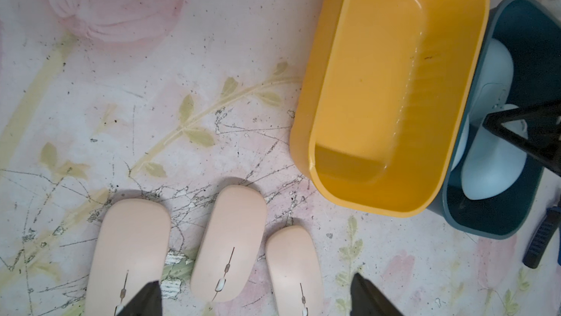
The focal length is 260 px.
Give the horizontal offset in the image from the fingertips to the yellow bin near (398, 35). Around 16.3 cm to the right.
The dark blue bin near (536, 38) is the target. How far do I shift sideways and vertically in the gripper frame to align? Go 33.9 cm to the right and 6.2 cm up.
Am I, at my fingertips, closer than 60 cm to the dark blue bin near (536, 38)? yes
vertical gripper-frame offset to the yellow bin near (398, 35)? Approximately 6.6 cm up.
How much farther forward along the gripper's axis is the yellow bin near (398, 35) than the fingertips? Estimated 25.9 cm.
